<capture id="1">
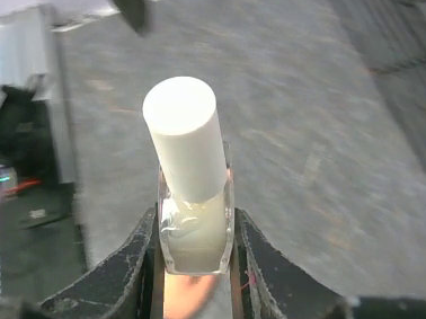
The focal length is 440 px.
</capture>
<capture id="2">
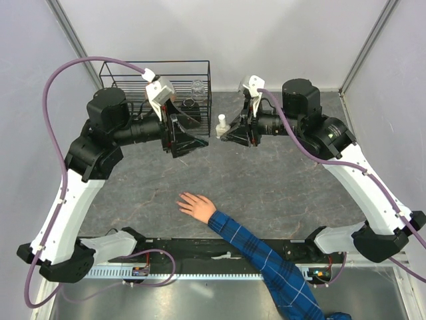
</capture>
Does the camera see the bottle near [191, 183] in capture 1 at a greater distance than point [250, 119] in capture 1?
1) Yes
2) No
2

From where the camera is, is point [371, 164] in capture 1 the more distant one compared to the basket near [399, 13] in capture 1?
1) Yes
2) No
2

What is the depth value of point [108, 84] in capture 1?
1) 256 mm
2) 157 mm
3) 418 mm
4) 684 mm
4

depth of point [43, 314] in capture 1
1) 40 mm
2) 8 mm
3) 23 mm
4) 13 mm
1

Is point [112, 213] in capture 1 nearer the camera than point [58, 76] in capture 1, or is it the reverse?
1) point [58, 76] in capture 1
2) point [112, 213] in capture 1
2

